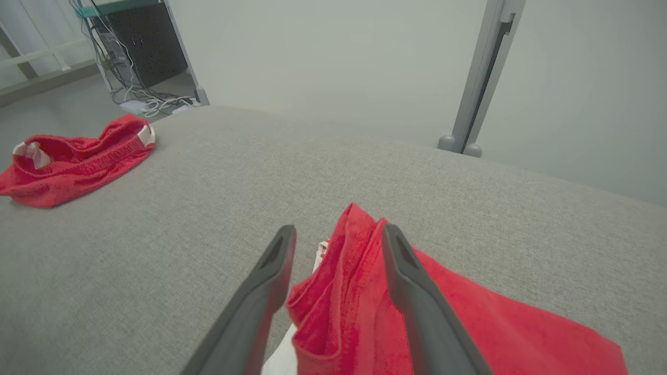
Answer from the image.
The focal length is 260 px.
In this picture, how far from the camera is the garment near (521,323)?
Around 0.183 m.

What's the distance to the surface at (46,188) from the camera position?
Around 0.304 m.

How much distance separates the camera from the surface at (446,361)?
Around 0.059 m.

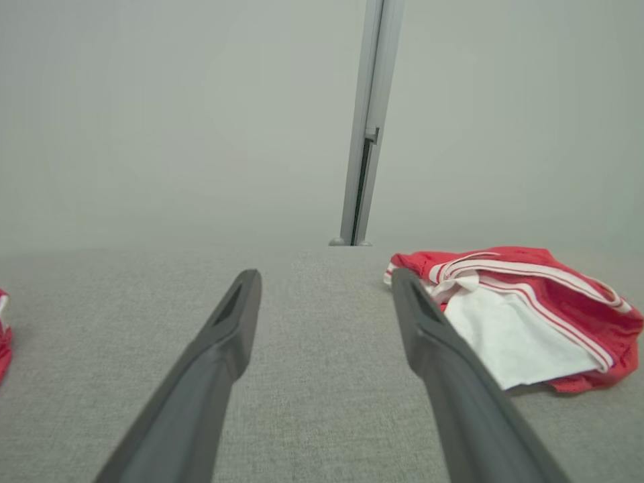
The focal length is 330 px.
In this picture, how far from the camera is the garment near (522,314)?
Around 0.255 m.

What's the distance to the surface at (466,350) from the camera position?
Around 0.071 m.

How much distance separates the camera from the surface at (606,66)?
Around 0.663 m.

